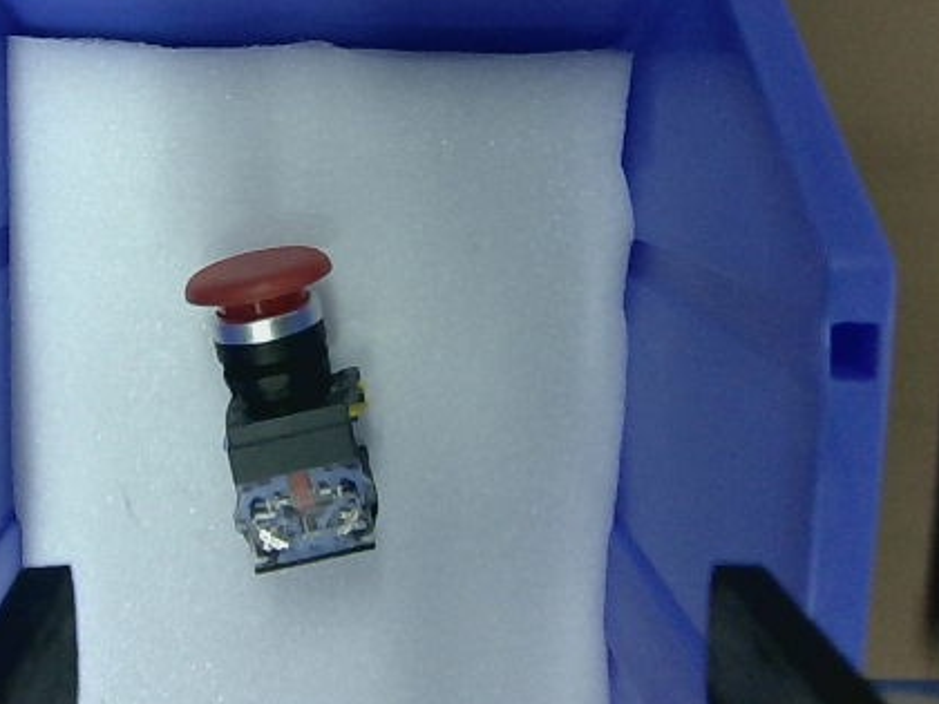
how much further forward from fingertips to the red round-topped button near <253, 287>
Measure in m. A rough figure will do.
0.10 m along the approach axis.
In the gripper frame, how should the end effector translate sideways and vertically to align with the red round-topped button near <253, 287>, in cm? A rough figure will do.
In the gripper's own frame, pointing the fingers straight at the red round-topped button near <253, 287> calls for a shift of 3 cm left and 3 cm up.
